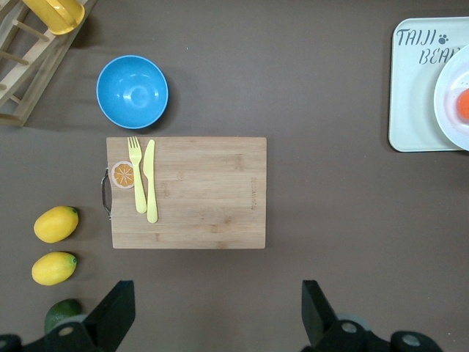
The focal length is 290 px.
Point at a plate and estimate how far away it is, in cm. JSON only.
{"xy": [453, 78], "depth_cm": 58.2}
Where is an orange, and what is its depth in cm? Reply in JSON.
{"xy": [122, 170], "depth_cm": 58.2}
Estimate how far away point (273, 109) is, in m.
0.585
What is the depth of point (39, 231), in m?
0.551
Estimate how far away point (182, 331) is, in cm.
64.5
